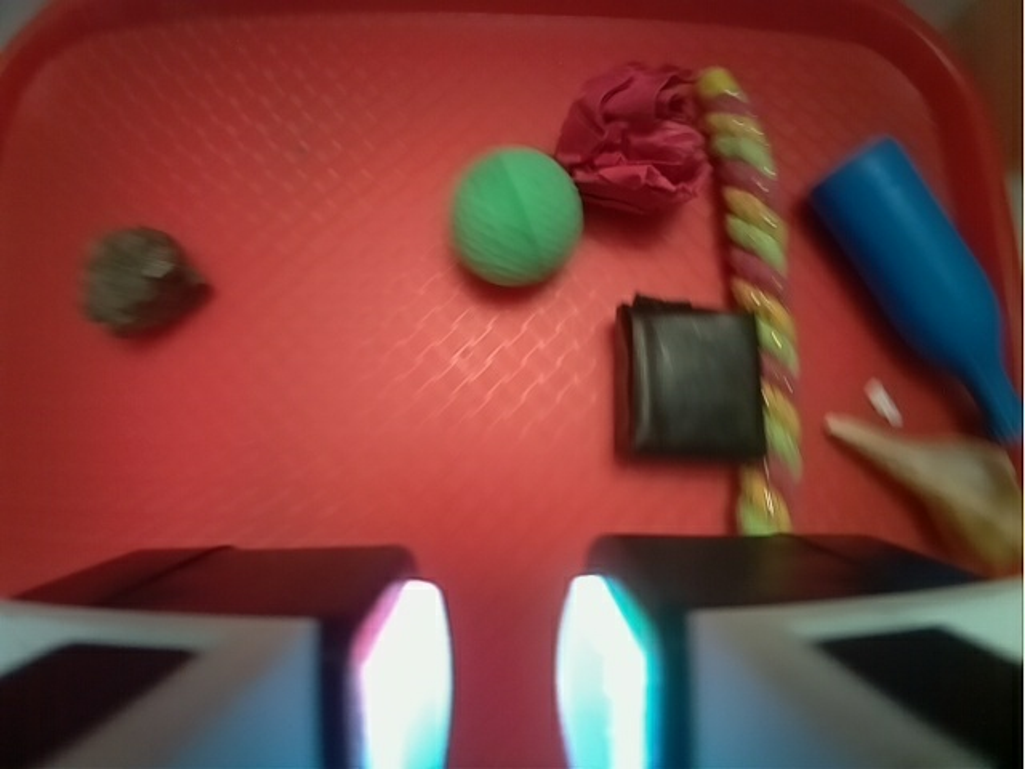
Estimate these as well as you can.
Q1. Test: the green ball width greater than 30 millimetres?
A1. yes

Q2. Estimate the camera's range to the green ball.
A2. 158 millimetres

